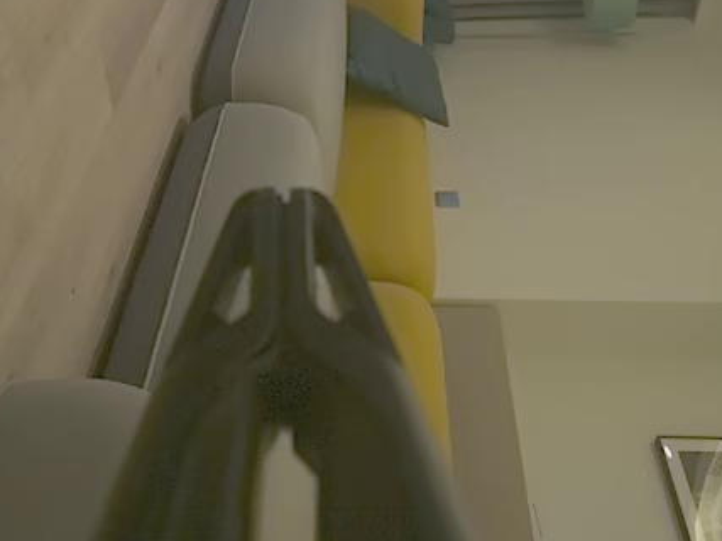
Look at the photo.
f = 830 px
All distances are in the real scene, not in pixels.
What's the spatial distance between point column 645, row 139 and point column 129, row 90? 2.52 m
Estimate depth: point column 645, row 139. 3.51 m
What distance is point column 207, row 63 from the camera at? 2.21 m
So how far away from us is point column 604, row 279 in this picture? 2.96 m
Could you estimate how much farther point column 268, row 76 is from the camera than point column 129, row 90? 0.49 m
